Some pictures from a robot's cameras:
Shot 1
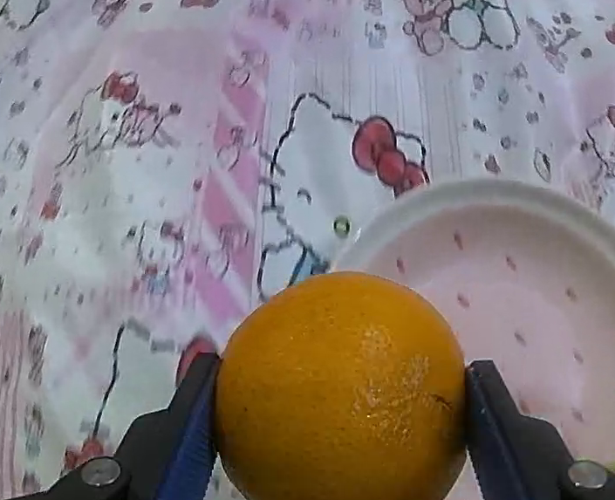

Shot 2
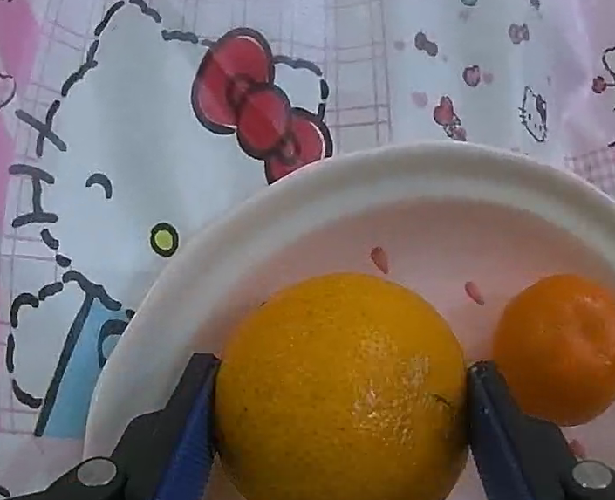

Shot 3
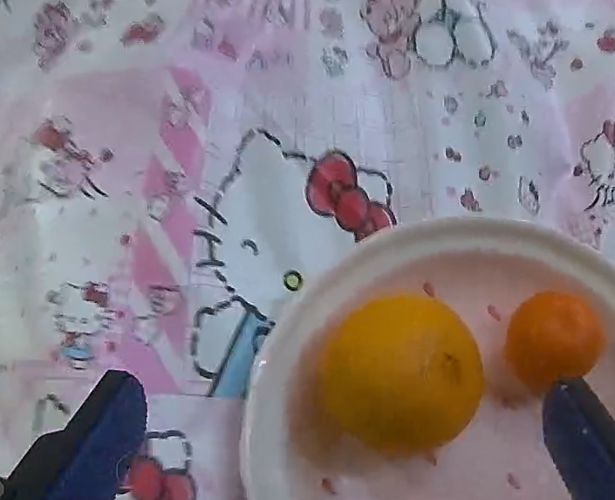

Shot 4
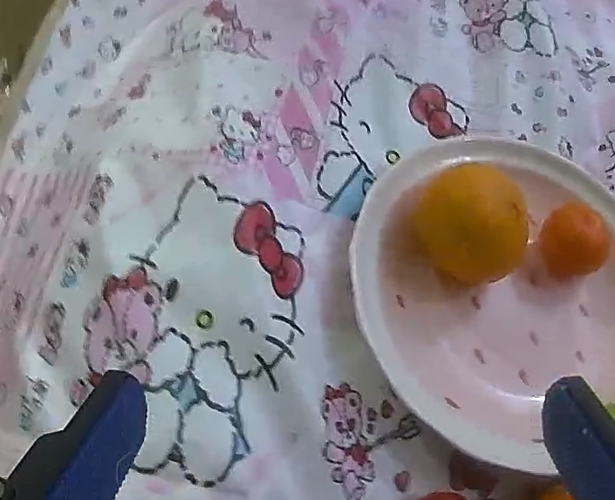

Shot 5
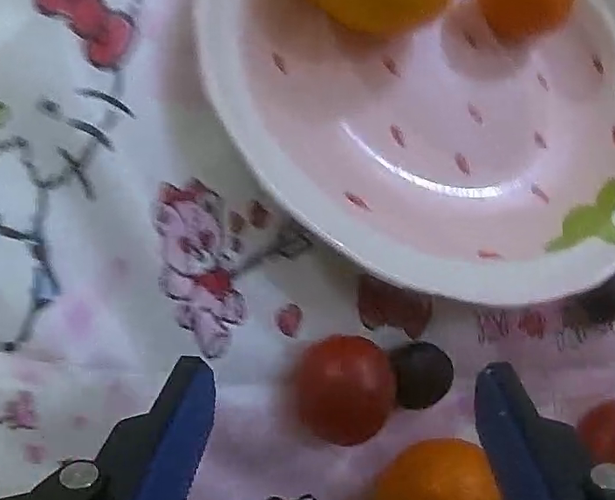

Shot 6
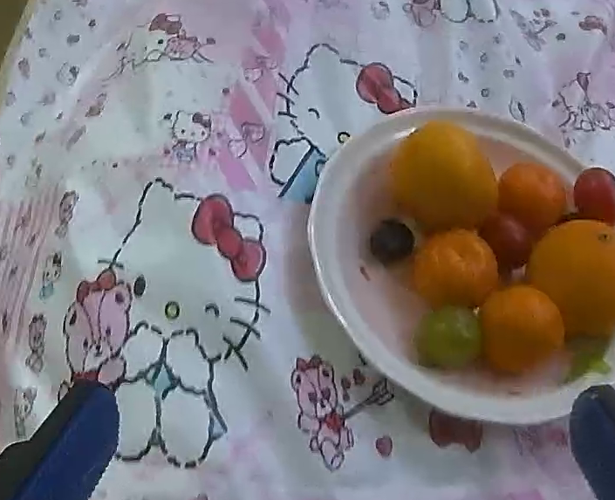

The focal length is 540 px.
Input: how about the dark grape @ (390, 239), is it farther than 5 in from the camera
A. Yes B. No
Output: A
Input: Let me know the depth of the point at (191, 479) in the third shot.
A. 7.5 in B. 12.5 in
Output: A
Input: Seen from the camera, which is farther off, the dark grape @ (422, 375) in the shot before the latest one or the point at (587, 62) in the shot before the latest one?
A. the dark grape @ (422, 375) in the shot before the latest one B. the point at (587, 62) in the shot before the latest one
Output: B
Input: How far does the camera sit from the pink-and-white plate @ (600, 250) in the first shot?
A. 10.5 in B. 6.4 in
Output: A
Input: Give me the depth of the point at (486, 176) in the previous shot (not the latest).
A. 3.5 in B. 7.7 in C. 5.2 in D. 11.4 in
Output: B
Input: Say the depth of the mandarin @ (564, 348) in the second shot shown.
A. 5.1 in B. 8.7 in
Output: A
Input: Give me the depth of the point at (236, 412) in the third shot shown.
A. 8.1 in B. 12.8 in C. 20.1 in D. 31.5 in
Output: A
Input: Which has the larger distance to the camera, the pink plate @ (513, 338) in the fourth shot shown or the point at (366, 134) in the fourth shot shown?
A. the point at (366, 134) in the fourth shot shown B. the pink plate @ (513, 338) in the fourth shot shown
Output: A
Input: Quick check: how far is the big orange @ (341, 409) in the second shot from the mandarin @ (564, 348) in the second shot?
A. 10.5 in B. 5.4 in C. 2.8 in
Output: C
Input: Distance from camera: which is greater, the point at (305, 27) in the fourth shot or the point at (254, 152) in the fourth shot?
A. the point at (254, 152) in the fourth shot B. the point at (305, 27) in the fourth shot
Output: B
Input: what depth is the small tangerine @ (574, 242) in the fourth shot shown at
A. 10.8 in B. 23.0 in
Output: A
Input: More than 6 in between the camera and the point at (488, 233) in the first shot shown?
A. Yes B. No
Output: A
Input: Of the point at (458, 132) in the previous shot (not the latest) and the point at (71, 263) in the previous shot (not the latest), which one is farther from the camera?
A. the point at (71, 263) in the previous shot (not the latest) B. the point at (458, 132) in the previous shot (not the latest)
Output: B
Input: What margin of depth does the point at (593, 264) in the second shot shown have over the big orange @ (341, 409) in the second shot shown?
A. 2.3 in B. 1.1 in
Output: A
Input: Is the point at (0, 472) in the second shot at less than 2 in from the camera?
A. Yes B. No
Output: B
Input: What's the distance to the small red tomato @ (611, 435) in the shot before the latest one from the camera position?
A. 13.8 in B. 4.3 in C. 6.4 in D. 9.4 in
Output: C
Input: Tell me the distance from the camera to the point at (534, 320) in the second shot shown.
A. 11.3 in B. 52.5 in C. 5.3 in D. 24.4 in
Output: C
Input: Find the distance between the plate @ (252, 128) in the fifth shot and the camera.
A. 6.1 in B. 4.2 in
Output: A
